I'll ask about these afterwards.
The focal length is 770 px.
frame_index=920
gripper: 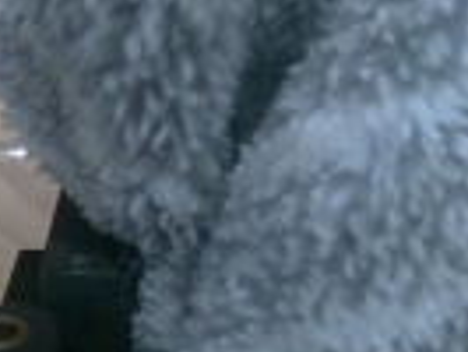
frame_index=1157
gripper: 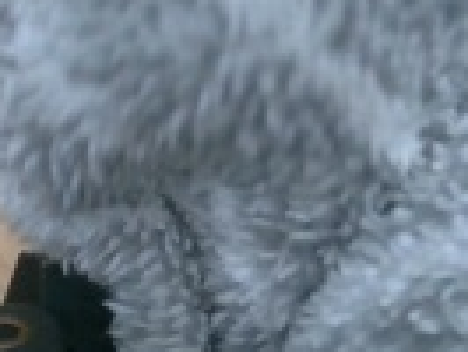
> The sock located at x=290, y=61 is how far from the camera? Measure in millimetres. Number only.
63
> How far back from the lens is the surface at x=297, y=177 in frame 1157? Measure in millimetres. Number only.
69
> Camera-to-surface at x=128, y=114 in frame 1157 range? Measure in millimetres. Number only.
69
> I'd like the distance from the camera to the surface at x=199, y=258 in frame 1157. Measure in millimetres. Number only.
75
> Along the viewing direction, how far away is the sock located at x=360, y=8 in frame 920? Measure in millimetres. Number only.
68
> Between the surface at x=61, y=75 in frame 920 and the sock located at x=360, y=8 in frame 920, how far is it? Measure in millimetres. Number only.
28
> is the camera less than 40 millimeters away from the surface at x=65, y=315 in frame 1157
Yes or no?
no
